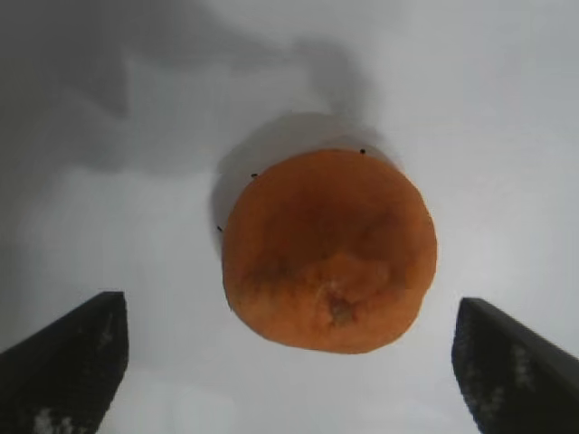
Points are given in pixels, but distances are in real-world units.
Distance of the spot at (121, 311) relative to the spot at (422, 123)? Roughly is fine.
0.11 m
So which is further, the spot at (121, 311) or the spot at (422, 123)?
the spot at (422, 123)
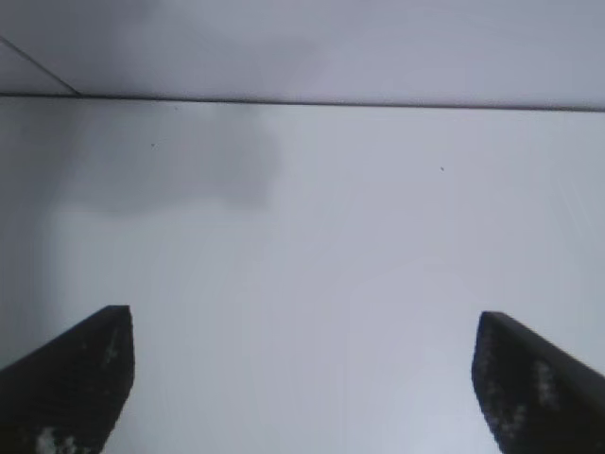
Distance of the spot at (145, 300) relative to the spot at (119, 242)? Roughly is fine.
0.04 m
